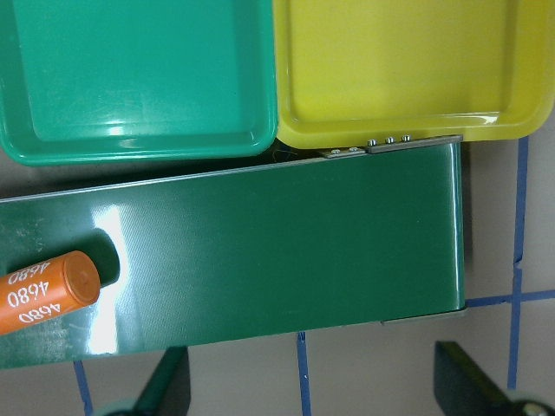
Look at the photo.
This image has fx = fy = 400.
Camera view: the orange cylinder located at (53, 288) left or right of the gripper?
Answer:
Left
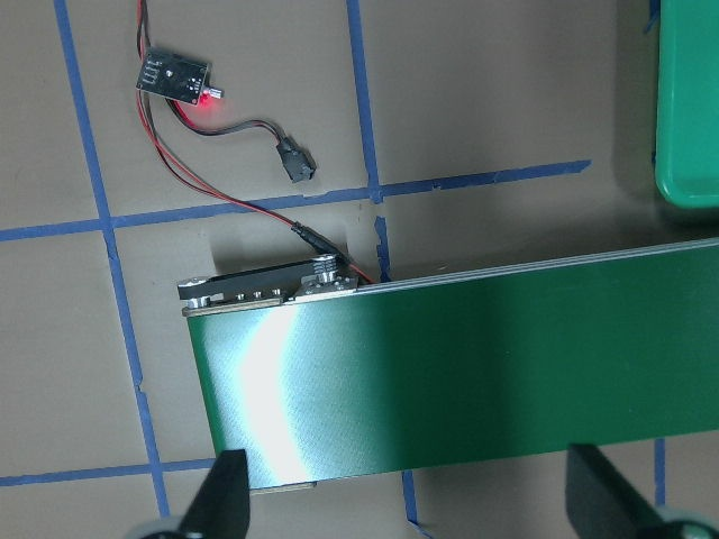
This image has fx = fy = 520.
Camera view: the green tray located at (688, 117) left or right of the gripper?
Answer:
Right
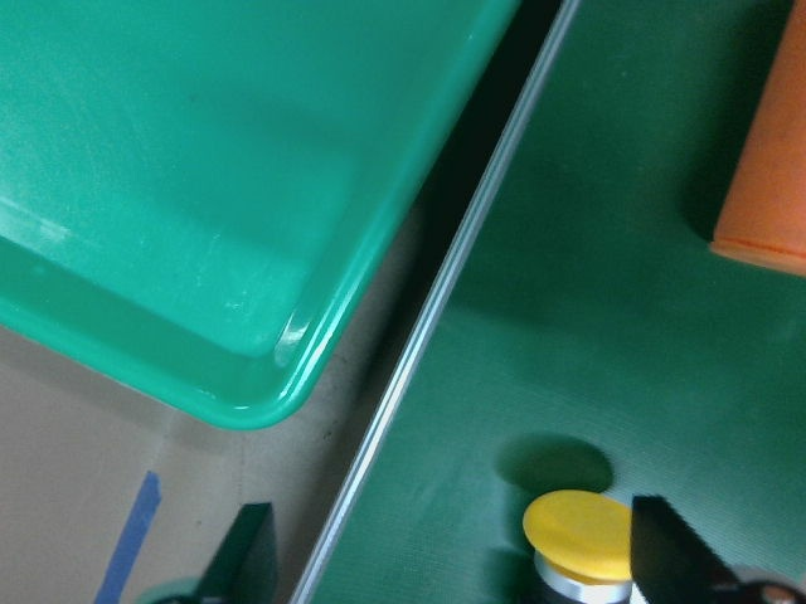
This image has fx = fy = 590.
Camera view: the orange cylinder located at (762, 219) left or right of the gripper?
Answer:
Right
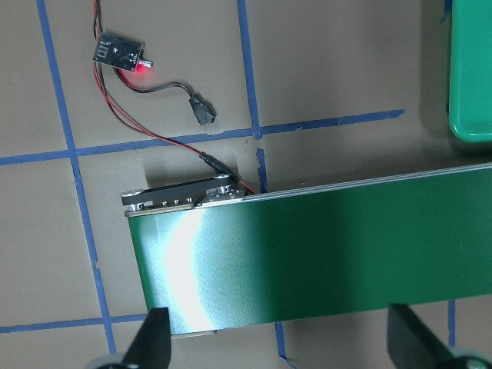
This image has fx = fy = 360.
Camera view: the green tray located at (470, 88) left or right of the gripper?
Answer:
Right
